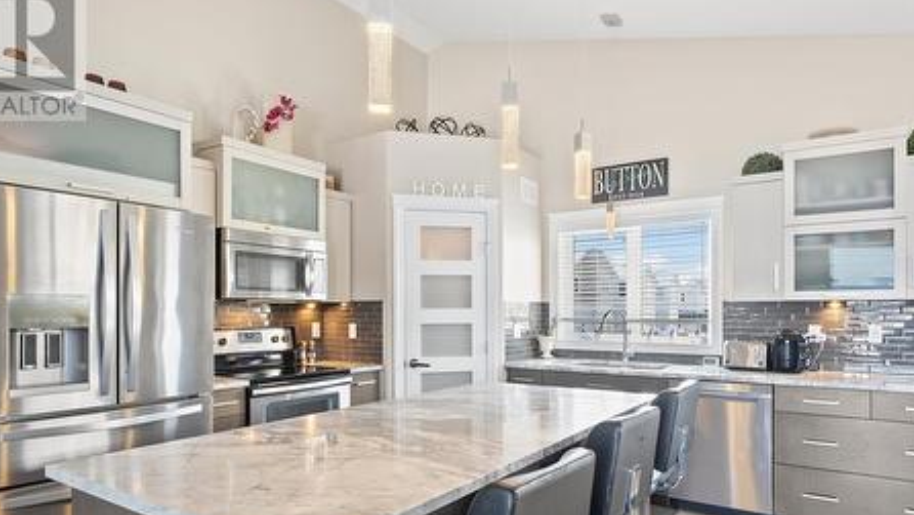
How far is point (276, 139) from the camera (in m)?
4.062
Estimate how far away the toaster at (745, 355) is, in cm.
417.2
